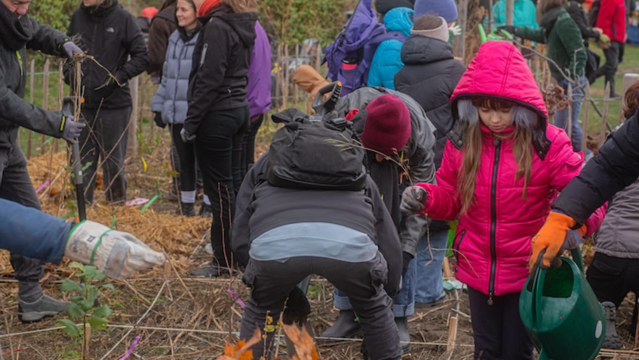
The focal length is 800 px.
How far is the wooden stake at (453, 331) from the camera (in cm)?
415.6
